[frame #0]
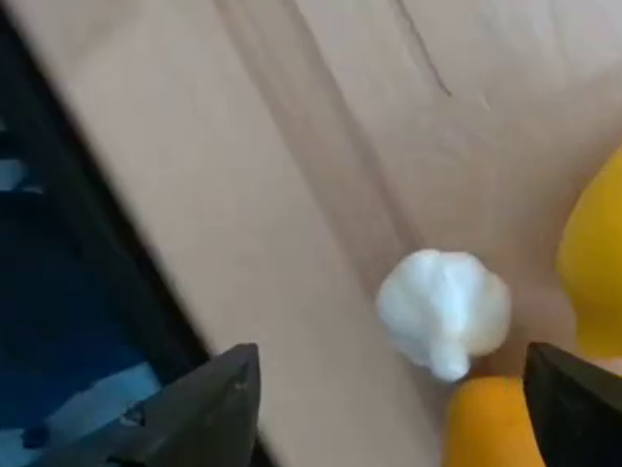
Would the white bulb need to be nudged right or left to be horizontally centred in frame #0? left
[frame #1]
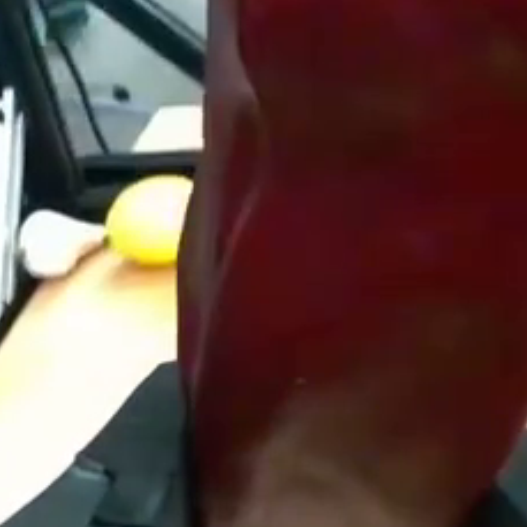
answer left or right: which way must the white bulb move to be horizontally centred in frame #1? right
